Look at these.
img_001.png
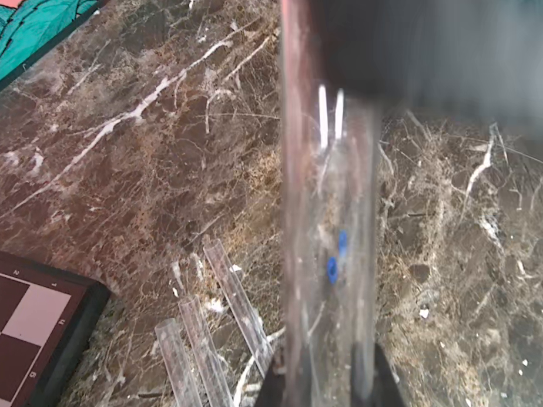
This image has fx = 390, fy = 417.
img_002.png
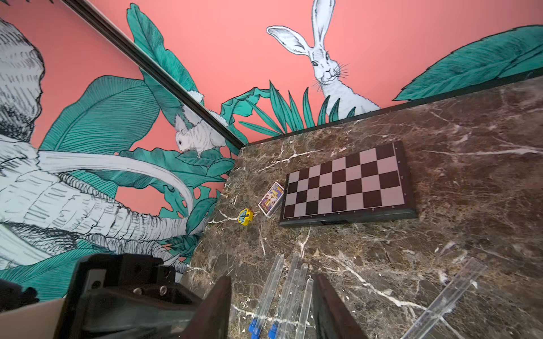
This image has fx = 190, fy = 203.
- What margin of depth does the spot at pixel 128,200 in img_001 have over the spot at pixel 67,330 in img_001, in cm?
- about 7.1cm
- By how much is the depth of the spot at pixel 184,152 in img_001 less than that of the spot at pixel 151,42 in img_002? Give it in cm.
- 21.1cm
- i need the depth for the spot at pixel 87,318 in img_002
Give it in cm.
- about 11.6cm
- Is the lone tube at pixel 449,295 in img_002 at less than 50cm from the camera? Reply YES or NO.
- YES
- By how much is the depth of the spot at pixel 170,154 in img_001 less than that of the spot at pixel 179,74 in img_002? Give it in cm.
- 28.9cm
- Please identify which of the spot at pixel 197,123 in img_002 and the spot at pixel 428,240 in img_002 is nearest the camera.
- the spot at pixel 428,240 in img_002
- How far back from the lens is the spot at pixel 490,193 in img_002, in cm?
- about 27.8cm
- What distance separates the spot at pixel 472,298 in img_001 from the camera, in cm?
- about 32.5cm
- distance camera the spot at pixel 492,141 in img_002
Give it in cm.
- about 30.7cm
